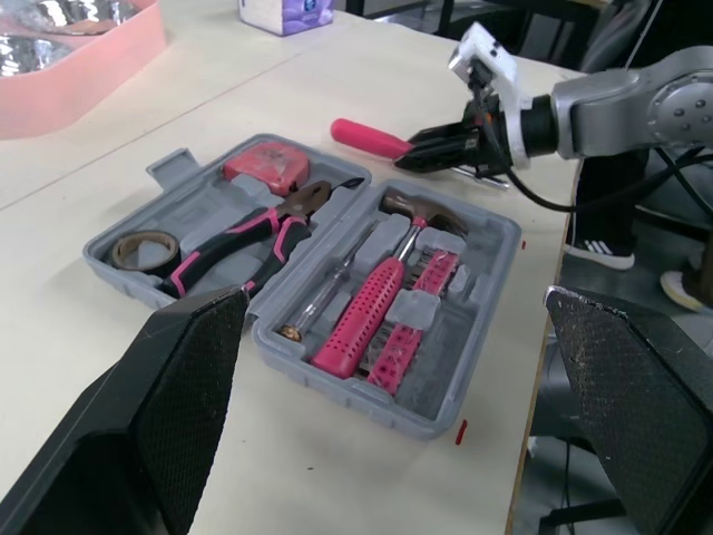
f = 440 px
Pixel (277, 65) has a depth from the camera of 0.560 m.
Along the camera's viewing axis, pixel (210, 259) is 0.288 m out.
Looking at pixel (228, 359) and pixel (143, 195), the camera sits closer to pixel (228, 359).
